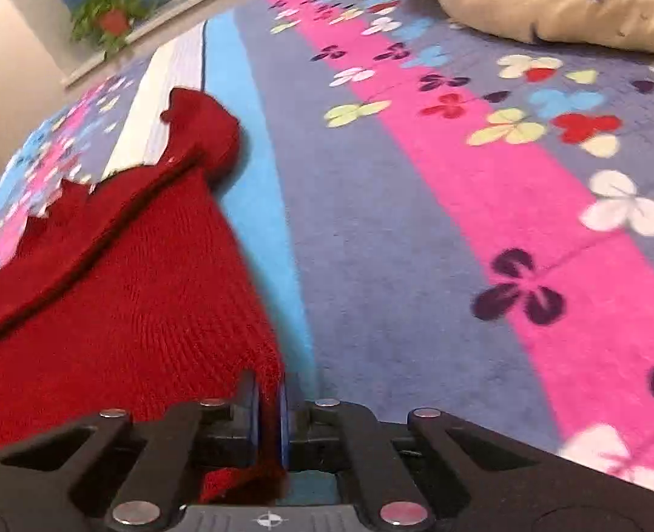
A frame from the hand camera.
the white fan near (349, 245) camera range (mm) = not in this picture
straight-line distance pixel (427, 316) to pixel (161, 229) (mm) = 283
